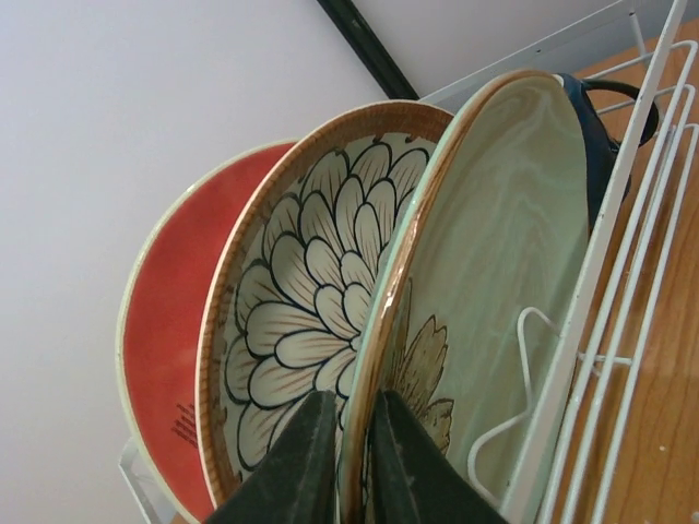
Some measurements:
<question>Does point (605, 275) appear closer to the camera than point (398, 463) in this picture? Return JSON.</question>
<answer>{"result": false}</answer>
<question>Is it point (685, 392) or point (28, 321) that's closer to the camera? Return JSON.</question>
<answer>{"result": "point (685, 392)"}</answer>
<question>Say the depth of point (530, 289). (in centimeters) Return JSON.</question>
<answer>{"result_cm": 19.4}</answer>
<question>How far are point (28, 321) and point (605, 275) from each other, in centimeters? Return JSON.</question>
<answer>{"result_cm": 47.2}</answer>
